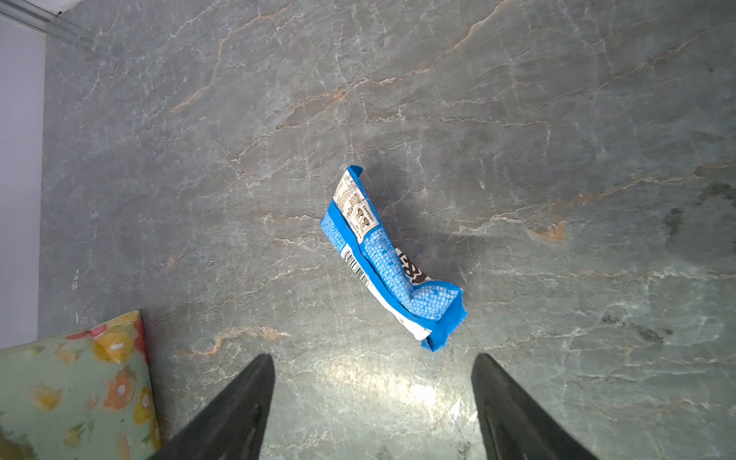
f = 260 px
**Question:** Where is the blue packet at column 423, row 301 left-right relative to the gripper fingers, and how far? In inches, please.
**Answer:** 1.1 in to the right

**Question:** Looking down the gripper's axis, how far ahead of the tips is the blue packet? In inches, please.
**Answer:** Roughly 2.0 in

